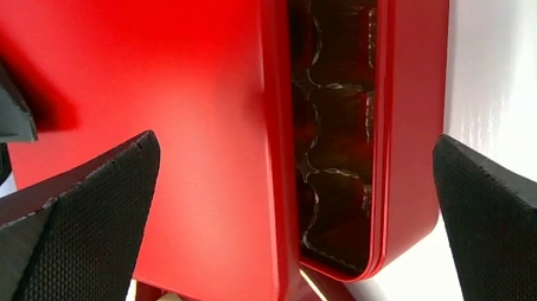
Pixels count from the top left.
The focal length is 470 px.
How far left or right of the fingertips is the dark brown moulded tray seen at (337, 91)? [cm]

right: 1.9 cm

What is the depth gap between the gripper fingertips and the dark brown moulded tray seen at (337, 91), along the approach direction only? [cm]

6.2 cm

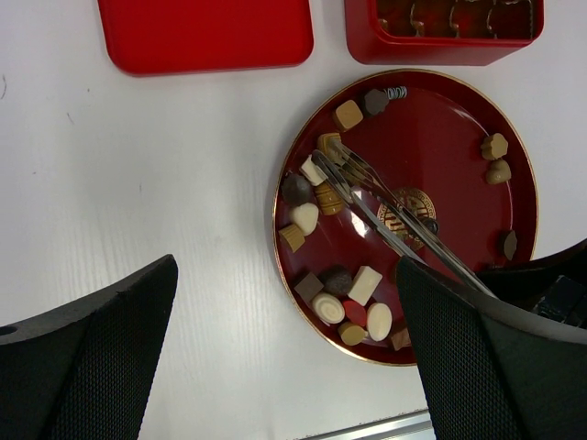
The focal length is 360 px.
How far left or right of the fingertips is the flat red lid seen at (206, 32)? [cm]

left: 7.5 cm

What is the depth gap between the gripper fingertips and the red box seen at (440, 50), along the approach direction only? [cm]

26.4 cm

